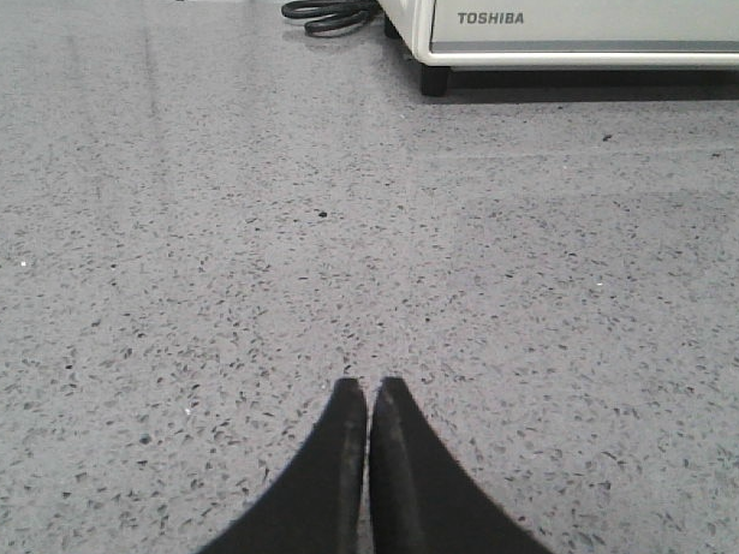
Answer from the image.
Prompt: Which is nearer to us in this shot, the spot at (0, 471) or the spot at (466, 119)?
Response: The spot at (0, 471)

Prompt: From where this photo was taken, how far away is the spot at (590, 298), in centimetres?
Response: 21.9 centimeters

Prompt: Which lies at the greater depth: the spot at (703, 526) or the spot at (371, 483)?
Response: The spot at (703, 526)

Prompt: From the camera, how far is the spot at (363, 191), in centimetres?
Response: 27.9 centimeters

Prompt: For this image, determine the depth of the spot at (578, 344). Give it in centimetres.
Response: 19.9 centimeters

